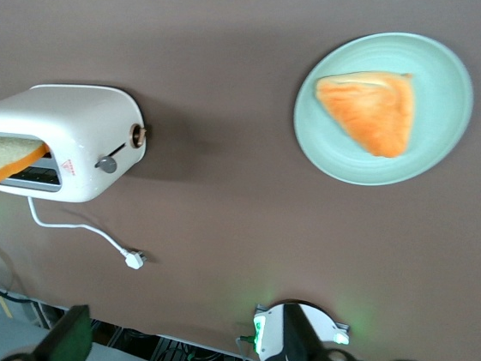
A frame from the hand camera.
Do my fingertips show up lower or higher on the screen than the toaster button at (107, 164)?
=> lower
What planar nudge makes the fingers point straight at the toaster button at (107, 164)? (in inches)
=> left 5.0 inches and up 1.9 inches
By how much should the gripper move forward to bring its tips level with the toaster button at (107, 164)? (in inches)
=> around 11.1 inches
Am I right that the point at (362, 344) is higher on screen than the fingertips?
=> no
